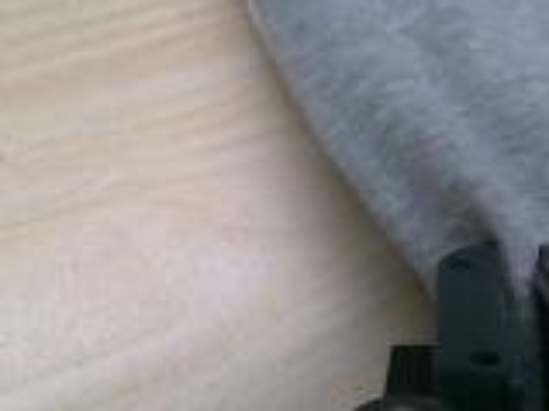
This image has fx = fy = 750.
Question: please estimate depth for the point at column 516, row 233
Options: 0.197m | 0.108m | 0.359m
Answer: 0.108m

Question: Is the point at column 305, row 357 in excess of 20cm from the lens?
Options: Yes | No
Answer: No

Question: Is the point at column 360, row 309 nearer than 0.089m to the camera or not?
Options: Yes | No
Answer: No

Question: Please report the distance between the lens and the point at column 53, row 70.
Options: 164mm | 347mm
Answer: 164mm

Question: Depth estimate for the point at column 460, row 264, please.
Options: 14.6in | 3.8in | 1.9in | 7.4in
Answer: 3.8in

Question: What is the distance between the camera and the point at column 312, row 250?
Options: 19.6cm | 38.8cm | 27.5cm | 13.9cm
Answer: 13.9cm

